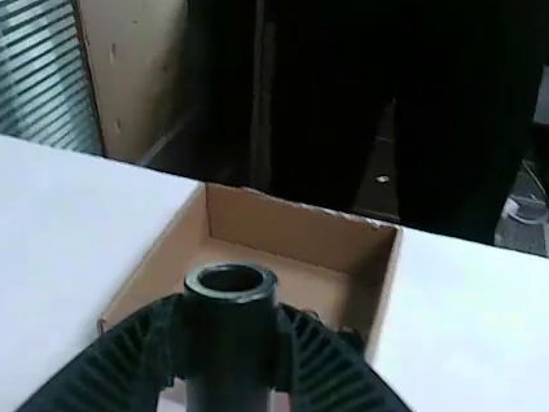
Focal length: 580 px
The distance separating the spot at pixel x=80, y=100 and the sleeve at x=229, y=371 is roughly 120.3 cm.
The distance from the camera to the spot at pixel x=88, y=23 is 117.6 cm.
The estimated depth of the spot at pixel x=80, y=100 from the camera is 123.5 cm.
Between the spot at pixel x=38, y=5 and the sleeve at x=229, y=371, the more distant from the lens is the spot at pixel x=38, y=5.
The spot at pixel x=16, y=36 has a depth from the camera of 103.8 cm.
The spot at pixel x=459, y=202 sits 90.4 cm from the camera.
